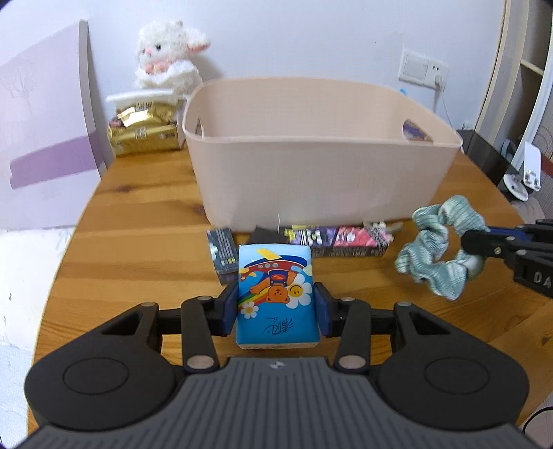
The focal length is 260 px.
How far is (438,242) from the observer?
185 millimetres

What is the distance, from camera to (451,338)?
61 mm

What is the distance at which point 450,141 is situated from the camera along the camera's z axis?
0.808 ft

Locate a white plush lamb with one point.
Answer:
(168, 55)

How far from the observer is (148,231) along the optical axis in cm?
27.7

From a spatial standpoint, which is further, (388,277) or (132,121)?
(132,121)

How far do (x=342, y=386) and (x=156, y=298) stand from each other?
0.701 feet

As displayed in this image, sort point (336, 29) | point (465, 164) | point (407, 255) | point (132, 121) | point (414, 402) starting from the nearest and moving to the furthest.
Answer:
point (414, 402)
point (407, 255)
point (132, 121)
point (465, 164)
point (336, 29)

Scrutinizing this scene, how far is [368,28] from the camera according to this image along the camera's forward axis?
1.543ft

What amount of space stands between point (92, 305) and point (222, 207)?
17.2 centimetres

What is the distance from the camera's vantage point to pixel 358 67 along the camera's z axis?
551 millimetres

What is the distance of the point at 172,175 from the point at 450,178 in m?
0.47

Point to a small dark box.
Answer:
(223, 250)

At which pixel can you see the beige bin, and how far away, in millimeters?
[321, 152], 197 millimeters

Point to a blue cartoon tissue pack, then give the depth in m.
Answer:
(275, 294), 0.143 m

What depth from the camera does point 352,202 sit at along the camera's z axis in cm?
25.0

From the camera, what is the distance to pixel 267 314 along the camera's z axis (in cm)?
13.6

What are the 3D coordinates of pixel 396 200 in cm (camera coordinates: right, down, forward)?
(12.9, -2.8, 26.0)

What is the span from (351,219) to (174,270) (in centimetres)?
19.2

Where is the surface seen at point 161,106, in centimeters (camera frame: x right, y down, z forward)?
(-19.8, -20.5, 37.9)

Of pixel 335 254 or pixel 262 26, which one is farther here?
pixel 262 26

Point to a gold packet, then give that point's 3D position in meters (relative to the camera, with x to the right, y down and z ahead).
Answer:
(143, 133), at (-0.224, -0.156, 0.374)

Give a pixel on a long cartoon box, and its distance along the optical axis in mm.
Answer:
(339,238), 248 mm
